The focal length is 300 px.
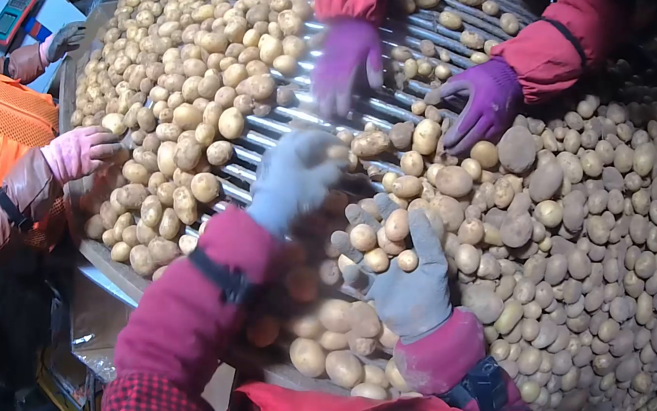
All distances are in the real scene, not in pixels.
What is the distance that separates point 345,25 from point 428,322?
394 mm

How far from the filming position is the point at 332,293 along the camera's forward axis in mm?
403

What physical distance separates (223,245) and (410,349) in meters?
0.218

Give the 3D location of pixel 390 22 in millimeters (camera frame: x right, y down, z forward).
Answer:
(113, -330, 453)

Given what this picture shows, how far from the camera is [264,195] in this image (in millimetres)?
312

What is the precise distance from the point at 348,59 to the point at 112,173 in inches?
17.61

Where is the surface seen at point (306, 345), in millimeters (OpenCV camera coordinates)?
(-30, 192, 375)

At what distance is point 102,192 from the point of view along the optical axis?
1.525 feet

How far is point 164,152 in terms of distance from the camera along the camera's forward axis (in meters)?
0.425

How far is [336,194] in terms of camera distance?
40.1 centimetres

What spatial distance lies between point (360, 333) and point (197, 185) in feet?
1.027

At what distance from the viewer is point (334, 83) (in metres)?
0.393

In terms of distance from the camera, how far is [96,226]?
0.421m

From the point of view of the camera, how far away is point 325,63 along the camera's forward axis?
397 mm

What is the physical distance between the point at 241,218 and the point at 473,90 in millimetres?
346

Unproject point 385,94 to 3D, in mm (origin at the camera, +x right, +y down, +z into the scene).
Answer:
(90, -175, 441)

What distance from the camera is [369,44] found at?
373 mm

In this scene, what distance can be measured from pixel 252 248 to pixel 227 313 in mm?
76
